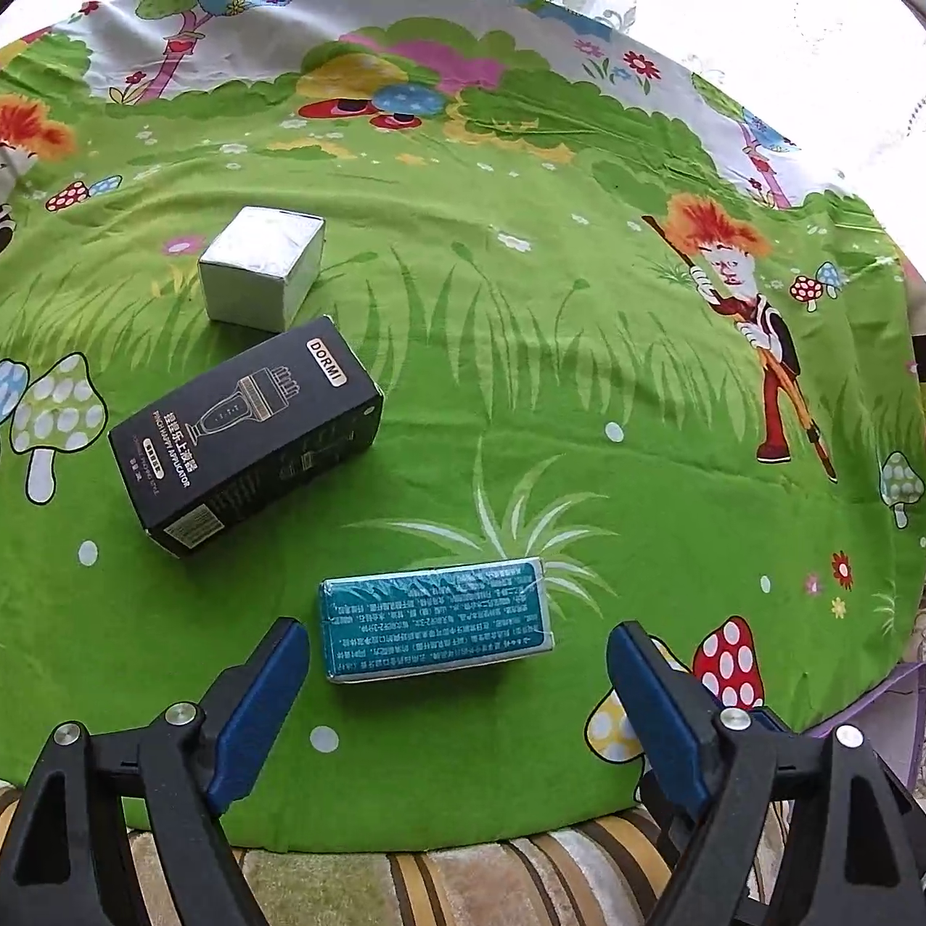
<question>Suppose I mirror this picture across its horizontal axis. Would the black carton at pixel <247, 436> then appear on the right or left?
(a) left
(b) right</question>
<answer>(a) left</answer>
<question>Which half of the picture would contain the silver box at pixel <261, 265>, right or left, after a flip that keeps the left and right edges where they are?
(a) left
(b) right</question>
<answer>(a) left</answer>
